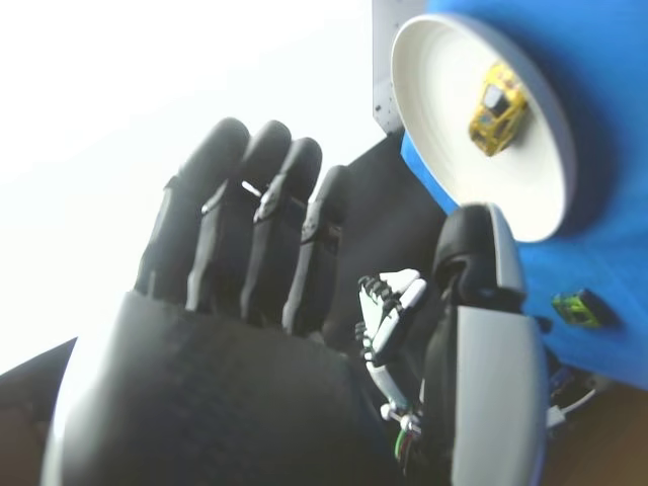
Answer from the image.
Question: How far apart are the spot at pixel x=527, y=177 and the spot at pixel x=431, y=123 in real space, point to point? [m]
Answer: 0.104 metres

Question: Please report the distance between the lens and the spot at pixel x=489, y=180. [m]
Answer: 0.284 metres

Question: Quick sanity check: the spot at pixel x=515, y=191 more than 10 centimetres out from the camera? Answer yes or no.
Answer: yes

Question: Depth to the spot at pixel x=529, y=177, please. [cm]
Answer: 23.7 centimetres

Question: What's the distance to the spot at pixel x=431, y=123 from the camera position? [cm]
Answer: 30.5 centimetres

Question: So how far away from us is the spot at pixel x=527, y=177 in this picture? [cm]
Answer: 23.9 centimetres

